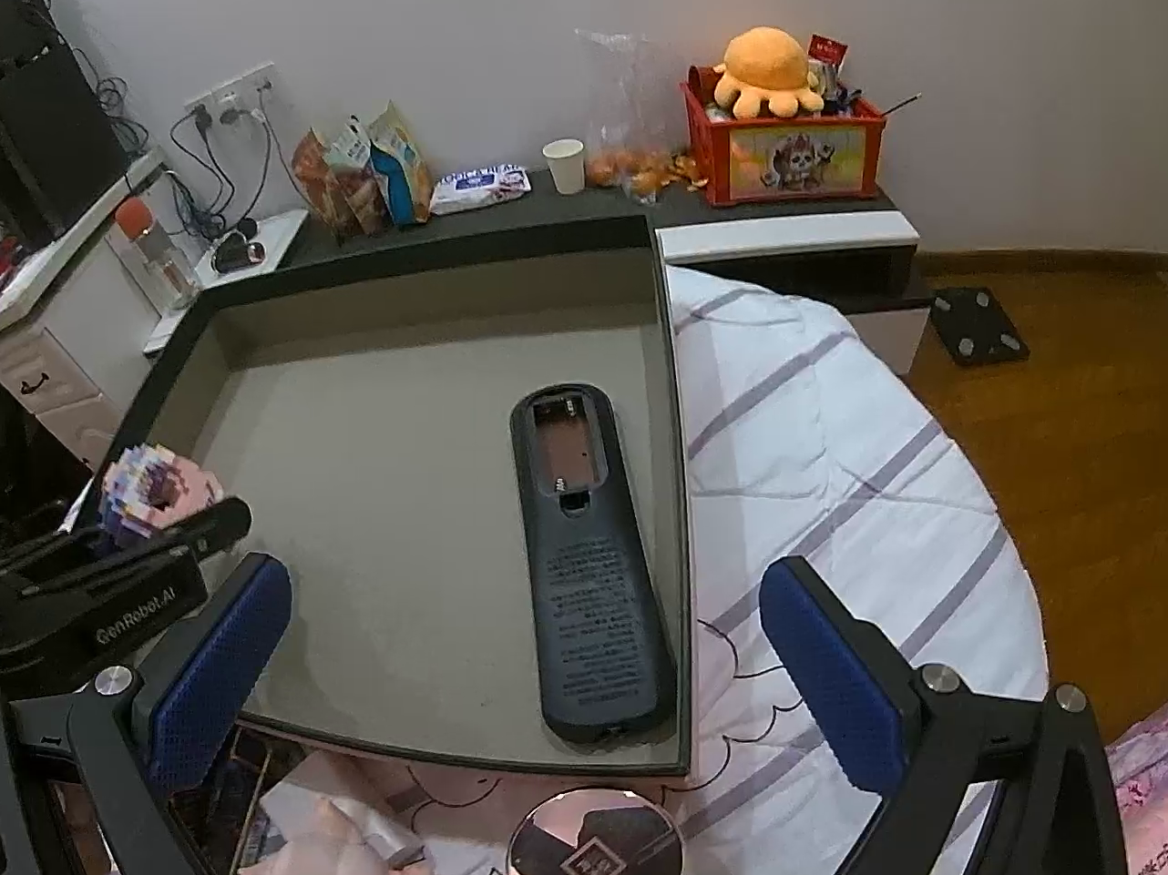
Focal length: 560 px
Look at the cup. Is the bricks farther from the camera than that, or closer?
closer

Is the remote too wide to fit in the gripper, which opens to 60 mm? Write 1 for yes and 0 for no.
0

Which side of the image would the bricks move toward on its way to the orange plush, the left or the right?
right

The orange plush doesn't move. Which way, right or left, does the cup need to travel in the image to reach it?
right

